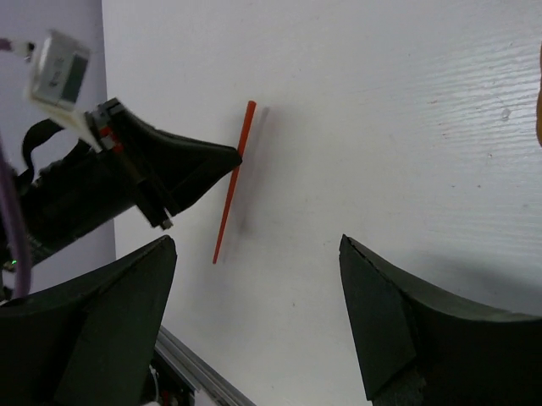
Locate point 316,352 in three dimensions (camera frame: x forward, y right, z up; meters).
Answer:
(0.289, 0.039, -0.126)

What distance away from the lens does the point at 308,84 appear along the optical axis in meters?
0.274

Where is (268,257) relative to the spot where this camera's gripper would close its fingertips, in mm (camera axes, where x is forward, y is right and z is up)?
(182, 3, -33)

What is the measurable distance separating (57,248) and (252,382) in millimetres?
246

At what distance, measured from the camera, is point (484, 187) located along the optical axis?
181mm

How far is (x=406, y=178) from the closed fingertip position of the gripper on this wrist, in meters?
0.121

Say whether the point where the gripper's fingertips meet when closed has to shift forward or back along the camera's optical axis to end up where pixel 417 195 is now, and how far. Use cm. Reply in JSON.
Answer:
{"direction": "forward", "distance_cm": 6.2}

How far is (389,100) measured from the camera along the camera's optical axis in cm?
22.1

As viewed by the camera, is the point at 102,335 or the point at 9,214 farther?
the point at 9,214

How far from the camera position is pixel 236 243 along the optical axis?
0.372 m

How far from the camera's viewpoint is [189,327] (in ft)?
1.579

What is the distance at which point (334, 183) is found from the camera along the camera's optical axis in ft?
0.854

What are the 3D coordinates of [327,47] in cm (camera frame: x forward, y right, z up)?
(25.7, 4.4, 12.5)

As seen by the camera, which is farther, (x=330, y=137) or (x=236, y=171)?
(x=236, y=171)

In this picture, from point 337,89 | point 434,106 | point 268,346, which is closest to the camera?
point 434,106

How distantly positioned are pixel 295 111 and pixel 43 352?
0.259m

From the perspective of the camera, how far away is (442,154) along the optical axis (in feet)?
0.647

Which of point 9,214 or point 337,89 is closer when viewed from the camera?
point 9,214

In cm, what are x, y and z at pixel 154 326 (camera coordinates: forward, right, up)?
(12.3, -4.3, -4.4)

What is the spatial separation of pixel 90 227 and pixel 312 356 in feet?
0.711

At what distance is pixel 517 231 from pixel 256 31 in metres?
0.277

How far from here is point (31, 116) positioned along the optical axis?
0.673 m

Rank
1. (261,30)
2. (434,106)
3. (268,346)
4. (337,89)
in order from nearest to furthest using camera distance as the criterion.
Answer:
(434,106) → (337,89) → (261,30) → (268,346)

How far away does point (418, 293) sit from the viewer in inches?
3.32

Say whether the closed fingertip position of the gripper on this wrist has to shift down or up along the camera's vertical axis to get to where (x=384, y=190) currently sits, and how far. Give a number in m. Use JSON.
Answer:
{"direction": "up", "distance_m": 0.029}

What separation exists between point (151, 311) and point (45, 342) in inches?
2.22

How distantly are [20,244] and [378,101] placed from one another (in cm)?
25.8
